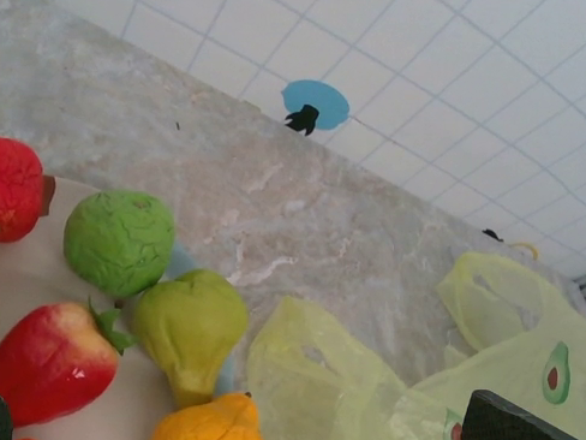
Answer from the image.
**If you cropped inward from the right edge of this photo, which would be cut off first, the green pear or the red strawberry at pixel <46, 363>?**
The green pear

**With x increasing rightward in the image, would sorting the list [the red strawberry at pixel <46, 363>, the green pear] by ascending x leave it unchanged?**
Yes

